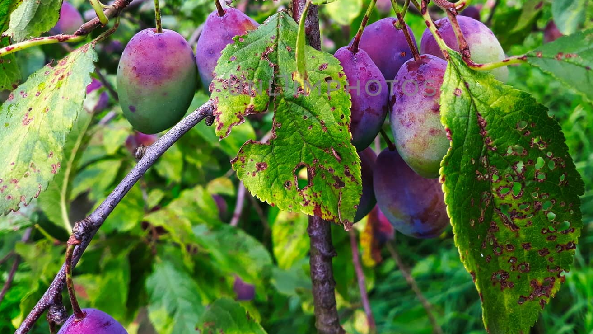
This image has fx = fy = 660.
[INFO] the cluster of plums @ (406,117) depth value: 23.5cm.
[INFO] the green leaf @ (293,123) z distance from camera: 22.0cm.
[INFO] true distance the green leaf @ (293,123) to the cluster of plums @ (406,117): 4.2cm.
[INFO] camera depth of the point at (484,90): 21.1cm.
[INFO] point-to-point distance the point at (192,69)–the point at (338,142): 8.5cm.
[INFO] Euclidean the point at (484,90)–the point at (332,187): 5.8cm.
[INFO] the point at (192,69) depth (from camera): 27.0cm.
[INFO] viewer distance to the point at (332,187): 21.7cm.
